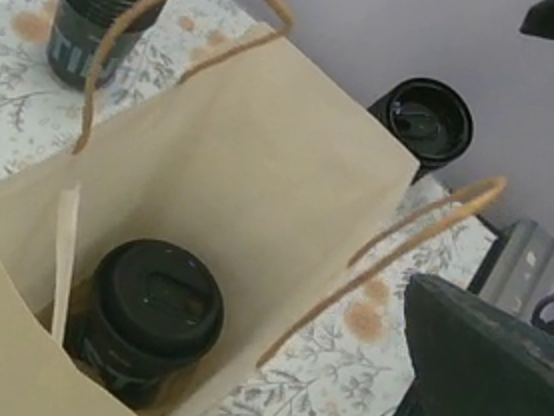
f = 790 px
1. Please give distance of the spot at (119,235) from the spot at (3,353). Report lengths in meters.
0.215 meters.
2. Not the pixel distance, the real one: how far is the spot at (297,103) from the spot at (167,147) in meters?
0.085 meters.
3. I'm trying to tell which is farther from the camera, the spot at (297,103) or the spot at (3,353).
The spot at (297,103).
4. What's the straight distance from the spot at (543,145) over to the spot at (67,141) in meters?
0.498 meters.
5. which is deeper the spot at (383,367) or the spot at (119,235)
The spot at (383,367).
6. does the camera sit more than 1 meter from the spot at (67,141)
Nope.
